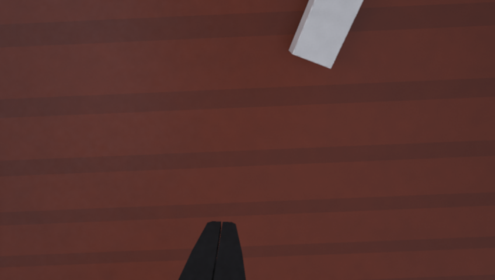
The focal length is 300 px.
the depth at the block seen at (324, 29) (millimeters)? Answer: Roughly 177 mm.
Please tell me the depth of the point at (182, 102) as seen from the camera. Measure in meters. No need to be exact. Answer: Estimated at 0.21 m.
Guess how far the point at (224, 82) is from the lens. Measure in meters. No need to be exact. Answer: It's 0.21 m away.
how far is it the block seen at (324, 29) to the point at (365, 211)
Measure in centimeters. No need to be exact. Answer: About 16 cm, straight-line.
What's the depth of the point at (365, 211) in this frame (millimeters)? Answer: Close to 255 mm.
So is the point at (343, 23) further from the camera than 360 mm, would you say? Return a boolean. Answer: False
